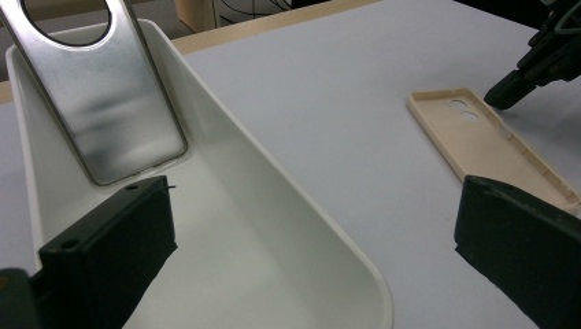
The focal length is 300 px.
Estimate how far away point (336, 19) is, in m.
0.49
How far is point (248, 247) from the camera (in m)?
0.21
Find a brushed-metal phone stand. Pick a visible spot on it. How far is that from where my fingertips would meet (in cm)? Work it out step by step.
Where the fingertips would meet: at (315, 184), depth ≈ 11.4 cm
Brushed-metal phone stand: at (103, 88), depth ≈ 22.6 cm
Ahead = object depth - fingertip depth = 22.6 - 11.4 = 11.2 cm
Right of the fingertips ≈ -15.3 cm
Down from the fingertips ≈ -6.6 cm
Straight-line distance = sqrt(ahead^2 + right^2 + down^2) = sqrt(11.2^2 + (-15.3)^2 + (-6.6)^2) = 20.1 cm
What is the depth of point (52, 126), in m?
0.22
